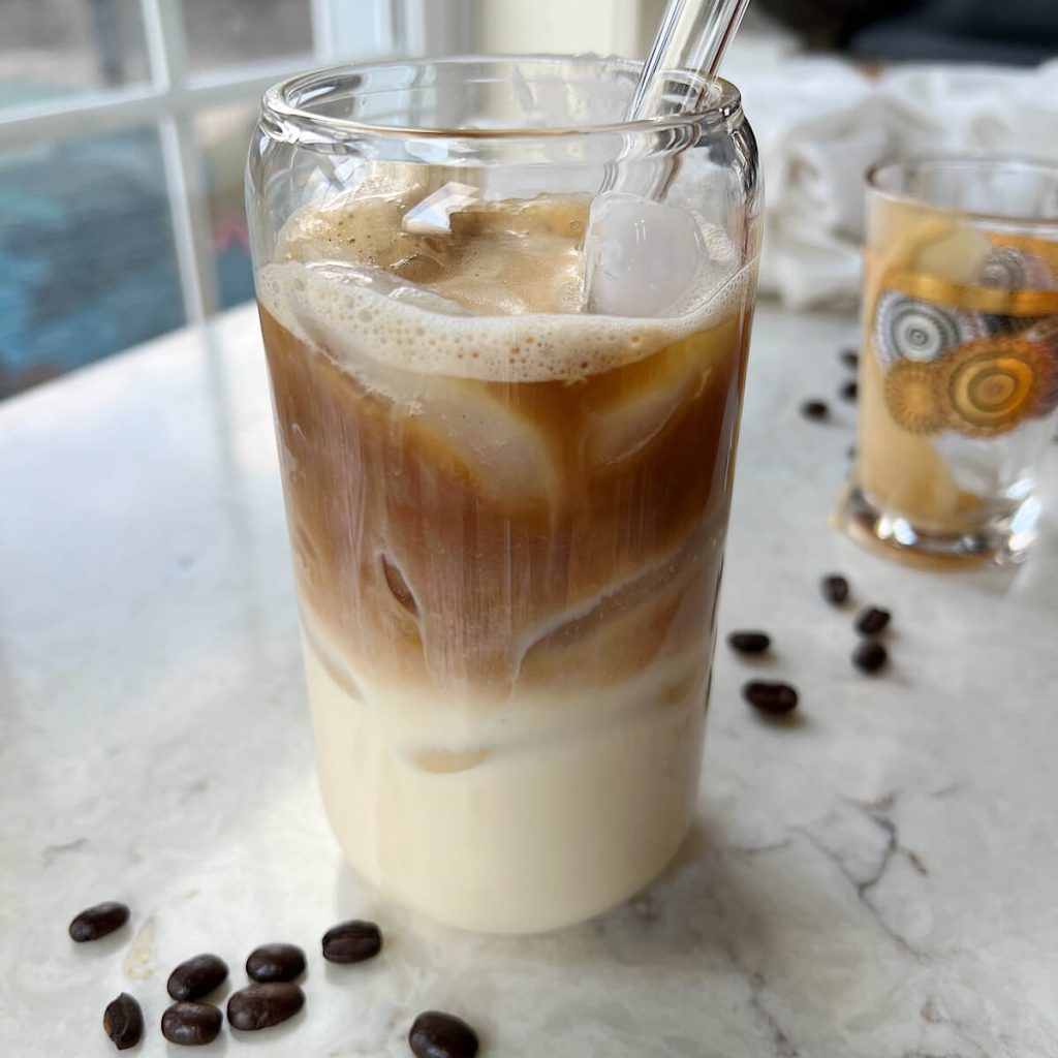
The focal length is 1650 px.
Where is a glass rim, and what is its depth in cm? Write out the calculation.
Position in the image: (323, 125)
Endpoints: (265, 103), (739, 99)
Size in pixels = sqrt((739 - 265)^2 + (103 - 99)^2) = 474 px
True size: about 6.8 cm
Depth = focal length * true size / size in pixels = 1650 * 6.8 / 474 = 23.7 cm
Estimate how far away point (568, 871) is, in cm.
27.0
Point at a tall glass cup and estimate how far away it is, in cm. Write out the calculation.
Position in the image: (508, 457)
Endpoints: (495, 63), (515, 927)
Size in pixels = sqrt((515 - 495)^2 + (927 - 63)^2) = 864 px
True size: about 12.8 cm
Depth = focal length * true size / size in pixels = 1650 * 12.8 / 864 = 24.4 cm
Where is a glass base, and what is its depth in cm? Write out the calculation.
Position in the image: (934, 543)
Endpoints: (833, 525), (1031, 541)
Size in pixels = sqrt((1031 - 833)^2 + (541 - 525)^2) = 199 px
True size: about 4.8 cm
Depth = focal length * true size / size in pixels = 1650 * 4.8 / 199 = 39.8 cm
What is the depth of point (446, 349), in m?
0.23
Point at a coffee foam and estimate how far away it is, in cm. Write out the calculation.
Position in the image: (469, 334)
Endpoints: (261, 304), (740, 308)
Size in pixels = sqrt((740 - 261)^2 + (308 - 304)^2) = 479 px
True size: about 6.7 cm
Depth = focal length * true size / size in pixels = 1650 * 6.7 / 479 = 23.1 cm
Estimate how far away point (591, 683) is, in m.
0.25
